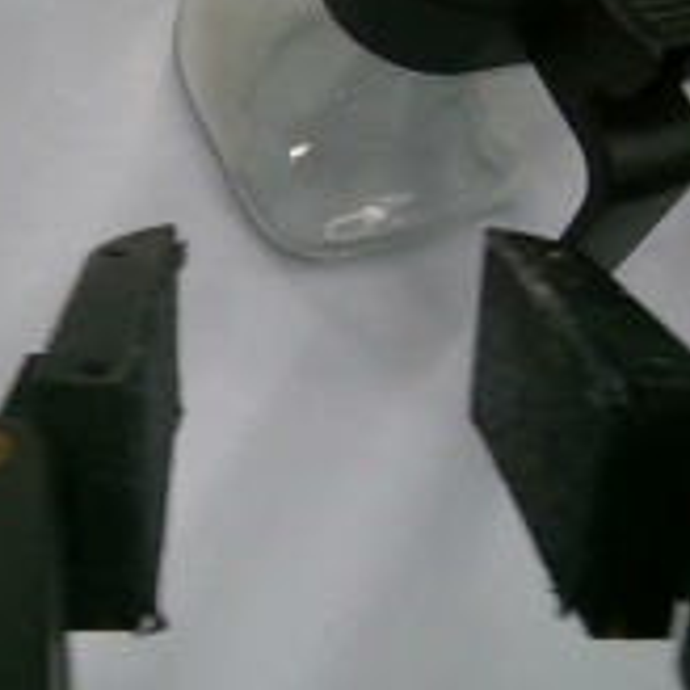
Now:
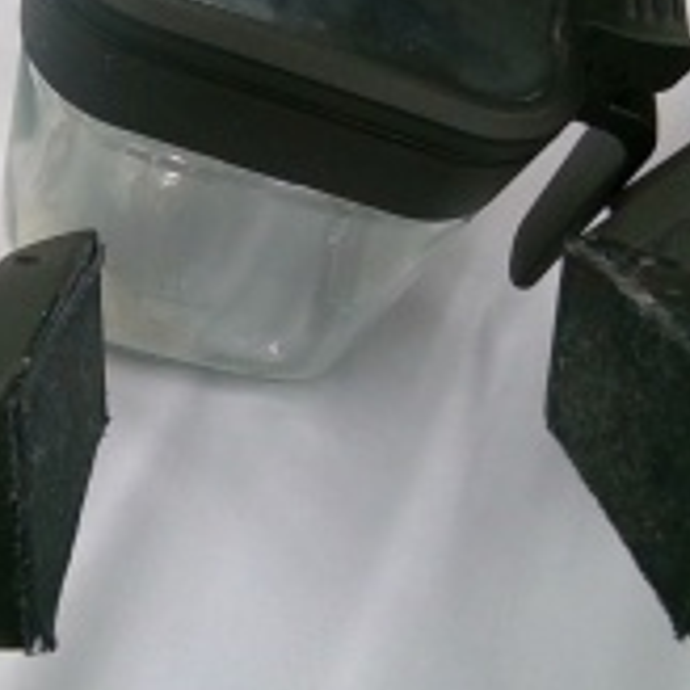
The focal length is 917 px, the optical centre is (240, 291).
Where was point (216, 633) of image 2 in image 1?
[343, 556]
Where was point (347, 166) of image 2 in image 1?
moved
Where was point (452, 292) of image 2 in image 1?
hidden
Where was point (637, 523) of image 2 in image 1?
on the gripper
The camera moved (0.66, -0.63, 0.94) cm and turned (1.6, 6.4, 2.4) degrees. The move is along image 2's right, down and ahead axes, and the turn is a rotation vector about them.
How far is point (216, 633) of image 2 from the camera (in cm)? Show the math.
Match in image 1: (343, 556)
Lens distortion: small
With the camera's turn undone = (343, 556) rotated by (-1.6, -6.4, -2.4) degrees = (252, 580)
Shift in y = 580 - 633 = -53 px
Pixels from centre = 580 - 291 = 289 px
Depth = (focal length * move down - pixels from centre * move ahead) / shift = (917 * (-0.63) - 289 * 0.94) / (-53) = (-577.71 - 271.66) / (-53) = -849.37 / (-53) = 16.0 cm
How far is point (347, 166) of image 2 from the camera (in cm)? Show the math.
Match in image 1: it moved, so can't triangulate
Depth ≈ 12.5 cm
